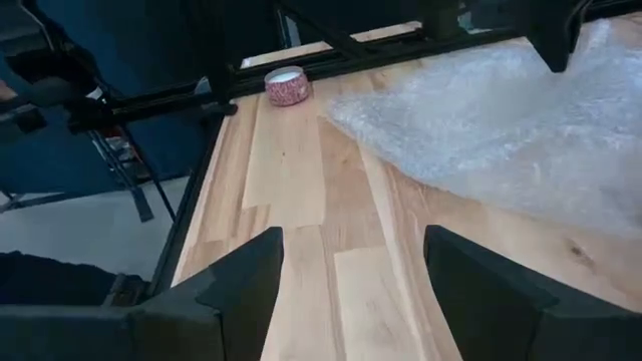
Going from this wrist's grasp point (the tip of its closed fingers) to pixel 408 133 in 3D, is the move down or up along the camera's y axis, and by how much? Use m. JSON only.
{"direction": "up", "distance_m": 0.074}

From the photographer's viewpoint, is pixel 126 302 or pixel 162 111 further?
pixel 162 111

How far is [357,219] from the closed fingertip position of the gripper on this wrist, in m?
0.181

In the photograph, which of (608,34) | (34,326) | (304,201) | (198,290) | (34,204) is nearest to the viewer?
(34,326)

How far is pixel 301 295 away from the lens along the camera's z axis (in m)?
0.242

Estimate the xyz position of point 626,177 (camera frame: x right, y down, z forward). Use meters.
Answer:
(0.250, -0.004, 0.264)

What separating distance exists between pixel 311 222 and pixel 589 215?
219 mm

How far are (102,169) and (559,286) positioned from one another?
6.621ft

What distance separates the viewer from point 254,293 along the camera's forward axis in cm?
7.5

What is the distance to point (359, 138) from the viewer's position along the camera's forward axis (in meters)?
0.381

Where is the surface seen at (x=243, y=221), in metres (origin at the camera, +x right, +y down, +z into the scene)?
(-0.075, 0.037, 0.313)

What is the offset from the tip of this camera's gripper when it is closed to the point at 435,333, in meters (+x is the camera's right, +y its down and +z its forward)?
(0.061, 0.076, 0.094)

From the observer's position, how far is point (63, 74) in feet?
1.645

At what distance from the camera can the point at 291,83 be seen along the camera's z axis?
18.28 inches

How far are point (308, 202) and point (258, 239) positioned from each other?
0.224m

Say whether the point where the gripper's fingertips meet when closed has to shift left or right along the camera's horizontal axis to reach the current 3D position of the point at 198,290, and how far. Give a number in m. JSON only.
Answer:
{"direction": "left", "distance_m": 0.034}

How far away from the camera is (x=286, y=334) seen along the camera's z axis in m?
0.222

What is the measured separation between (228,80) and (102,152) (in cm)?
141.0

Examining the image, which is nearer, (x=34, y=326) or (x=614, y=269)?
(x=34, y=326)

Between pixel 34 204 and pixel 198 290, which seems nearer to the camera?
pixel 198 290

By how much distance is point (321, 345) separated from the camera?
0.211m

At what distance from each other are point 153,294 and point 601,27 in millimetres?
642

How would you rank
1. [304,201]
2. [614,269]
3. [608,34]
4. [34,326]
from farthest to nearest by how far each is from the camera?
[608,34]
[304,201]
[614,269]
[34,326]

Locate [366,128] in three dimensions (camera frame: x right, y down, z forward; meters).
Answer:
(0.055, -0.065, 0.394)

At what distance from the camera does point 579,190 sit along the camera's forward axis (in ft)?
0.868

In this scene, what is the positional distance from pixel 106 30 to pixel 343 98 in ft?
3.617

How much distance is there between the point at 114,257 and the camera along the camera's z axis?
139.4 cm
